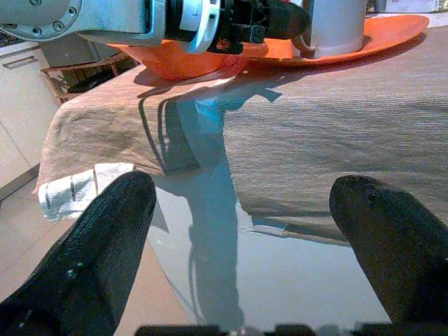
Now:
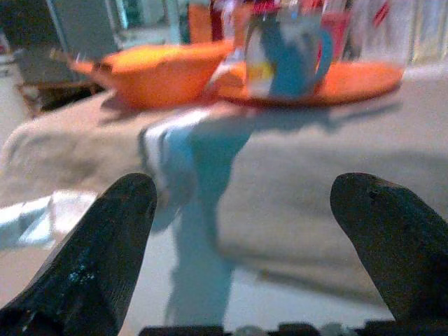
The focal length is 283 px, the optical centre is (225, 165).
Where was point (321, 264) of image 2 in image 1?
hidden
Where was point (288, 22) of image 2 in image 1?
out of view
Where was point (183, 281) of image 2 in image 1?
[216, 239]
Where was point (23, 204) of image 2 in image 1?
[72, 175]
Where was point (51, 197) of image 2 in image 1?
[94, 168]
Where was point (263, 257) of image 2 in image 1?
[289, 212]
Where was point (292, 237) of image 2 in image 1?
[316, 192]
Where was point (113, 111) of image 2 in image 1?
[146, 86]
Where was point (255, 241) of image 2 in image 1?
[281, 198]
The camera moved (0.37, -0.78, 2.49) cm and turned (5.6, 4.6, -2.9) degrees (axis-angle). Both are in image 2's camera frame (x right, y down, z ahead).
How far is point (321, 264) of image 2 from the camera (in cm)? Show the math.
In image 1: hidden, so can't triangulate
Depth ≈ 27.5 cm
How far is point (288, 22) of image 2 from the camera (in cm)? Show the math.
In image 1: out of view, so can't triangulate
Depth ≈ 26.5 cm
